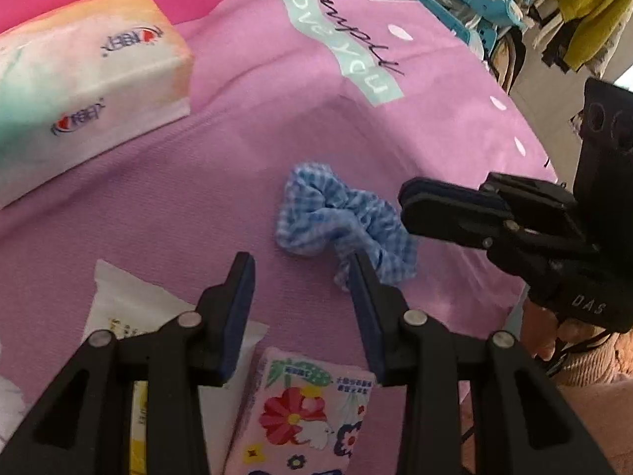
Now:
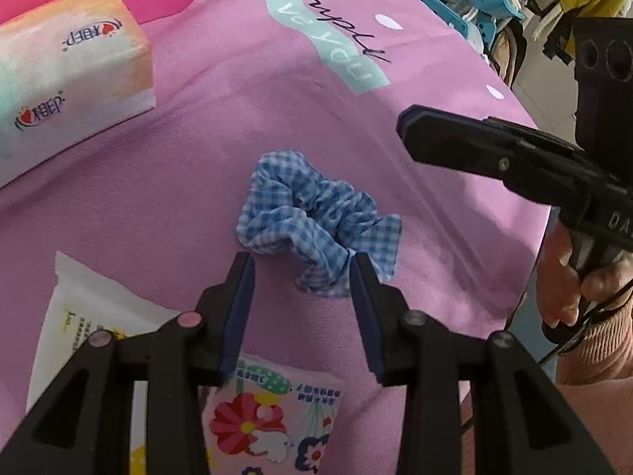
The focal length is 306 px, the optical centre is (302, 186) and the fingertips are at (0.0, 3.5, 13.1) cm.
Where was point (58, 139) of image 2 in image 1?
[92, 145]
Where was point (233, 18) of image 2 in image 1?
[258, 26]
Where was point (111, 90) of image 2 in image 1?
[152, 99]
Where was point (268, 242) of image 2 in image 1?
[307, 245]
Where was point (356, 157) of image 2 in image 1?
[377, 170]
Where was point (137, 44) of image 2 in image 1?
[180, 54]
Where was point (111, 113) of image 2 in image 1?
[147, 120]
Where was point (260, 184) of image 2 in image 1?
[297, 190]
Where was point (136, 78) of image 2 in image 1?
[177, 87]
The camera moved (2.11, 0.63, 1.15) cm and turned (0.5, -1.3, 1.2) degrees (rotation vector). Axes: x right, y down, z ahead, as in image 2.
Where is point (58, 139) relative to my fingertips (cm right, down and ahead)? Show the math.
In image 1: (92, 145)
Lens distortion: too large to triangulate
Depth by eye ≈ 11.6 cm
Right of the camera ≈ -12.2 cm
Down from the camera ≈ -2.3 cm
Offset = (right, down, depth) − fingertips = (-12.2, -2.3, 11.6) − (0.0, 3.5, 13.1) = (-12.2, -5.8, -1.5) cm
Would closing now pinch that exact spot? no
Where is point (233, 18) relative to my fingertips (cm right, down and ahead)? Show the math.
In image 1: (258, 26)
Lens distortion: too large to triangulate
Depth by eye ≈ 21.6 cm
Right of the camera ≈ -5.6 cm
Down from the camera ≈ -13.6 cm
Offset = (right, down, depth) − fingertips = (-5.6, -13.6, 21.6) − (0.0, 3.5, 13.1) = (-5.6, -17.1, 8.5) cm
Would closing now pinch that exact spot? no
